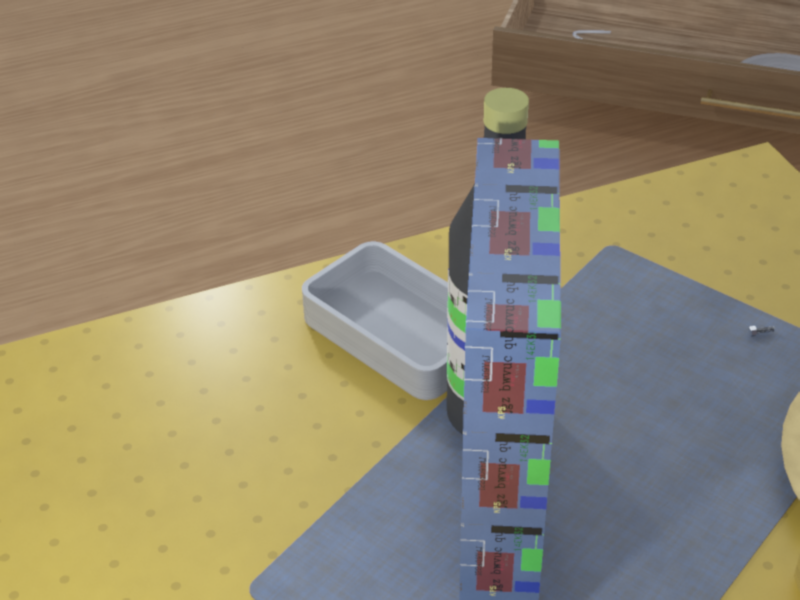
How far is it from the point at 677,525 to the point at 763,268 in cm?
32.2

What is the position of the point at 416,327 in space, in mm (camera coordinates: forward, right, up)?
(1235, 14, -24)

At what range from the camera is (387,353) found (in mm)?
1173

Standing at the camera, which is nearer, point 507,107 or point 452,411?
point 507,107

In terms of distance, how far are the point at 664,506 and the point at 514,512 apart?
0.744ft

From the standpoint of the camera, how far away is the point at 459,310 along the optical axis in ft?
3.48

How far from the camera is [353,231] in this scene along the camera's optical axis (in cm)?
233.7

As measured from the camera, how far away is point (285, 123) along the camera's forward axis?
2571 millimetres

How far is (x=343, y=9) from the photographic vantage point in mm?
2867

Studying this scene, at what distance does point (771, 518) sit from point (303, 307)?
1.409 ft

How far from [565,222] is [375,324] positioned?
0.752ft

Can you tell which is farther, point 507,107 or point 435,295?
point 435,295

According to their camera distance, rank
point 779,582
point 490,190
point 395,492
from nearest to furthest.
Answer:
1. point 490,190
2. point 779,582
3. point 395,492

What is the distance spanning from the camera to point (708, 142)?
8.234 feet

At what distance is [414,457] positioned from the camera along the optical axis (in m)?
1.13

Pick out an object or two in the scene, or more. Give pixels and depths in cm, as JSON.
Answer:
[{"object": "box", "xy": [510, 367], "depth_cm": 81.7}]

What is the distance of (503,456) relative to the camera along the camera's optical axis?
86.7cm

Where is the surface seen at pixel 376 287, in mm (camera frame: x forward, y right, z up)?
(1275, -21, 11)
